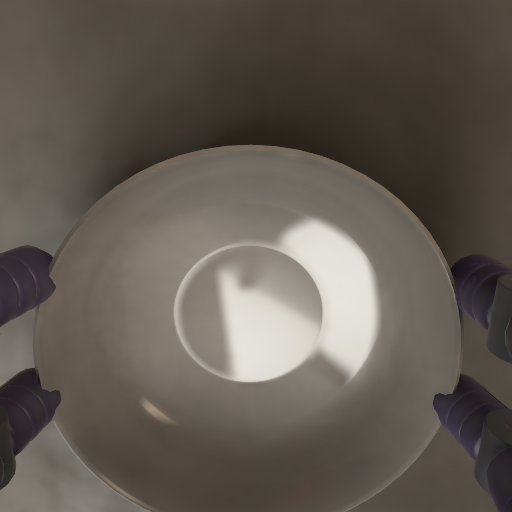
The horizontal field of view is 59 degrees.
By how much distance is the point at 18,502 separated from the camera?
0.722ft

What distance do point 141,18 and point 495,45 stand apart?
0.13m

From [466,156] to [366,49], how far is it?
56mm

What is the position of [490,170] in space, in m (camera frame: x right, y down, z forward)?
(0.092, -0.033, 0.175)

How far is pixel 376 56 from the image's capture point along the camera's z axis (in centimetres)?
16.2

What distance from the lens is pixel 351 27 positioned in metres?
0.16

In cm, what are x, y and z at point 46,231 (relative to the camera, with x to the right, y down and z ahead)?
(-8.4, -1.0, 17.9)

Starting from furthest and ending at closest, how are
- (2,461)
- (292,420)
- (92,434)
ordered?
(292,420) → (92,434) → (2,461)

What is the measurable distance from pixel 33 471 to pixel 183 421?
8.8 cm

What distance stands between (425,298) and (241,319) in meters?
0.07

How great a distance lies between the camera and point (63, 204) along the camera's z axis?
0.18 meters

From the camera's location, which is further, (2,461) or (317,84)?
(317,84)

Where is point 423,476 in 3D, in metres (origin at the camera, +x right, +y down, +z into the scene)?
(0.082, 0.108, 0.220)

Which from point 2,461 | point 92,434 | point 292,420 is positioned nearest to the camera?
point 2,461

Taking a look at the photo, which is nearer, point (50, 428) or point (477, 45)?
point (477, 45)

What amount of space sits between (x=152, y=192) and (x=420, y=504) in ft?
0.67

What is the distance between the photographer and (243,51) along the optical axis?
160 mm

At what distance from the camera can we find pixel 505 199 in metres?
0.18

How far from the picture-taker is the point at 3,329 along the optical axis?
7.55 inches

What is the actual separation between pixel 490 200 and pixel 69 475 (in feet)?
0.74

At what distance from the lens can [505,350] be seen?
11.6 centimetres

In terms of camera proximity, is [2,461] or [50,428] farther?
[50,428]

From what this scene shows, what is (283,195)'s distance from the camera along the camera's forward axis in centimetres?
16.1
